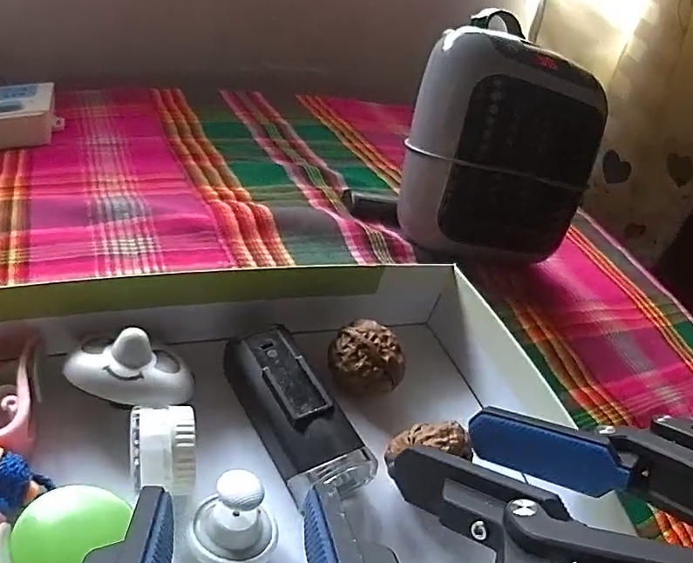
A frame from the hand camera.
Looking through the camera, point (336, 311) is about 8.8 in away.
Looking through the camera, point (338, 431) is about 6.4 in away.
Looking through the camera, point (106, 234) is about 9.8 in away.
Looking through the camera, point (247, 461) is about 6.6 in away.
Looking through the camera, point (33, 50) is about 16.1 in away.
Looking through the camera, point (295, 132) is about 16.8 in away.
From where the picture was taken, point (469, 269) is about 12.3 in away.
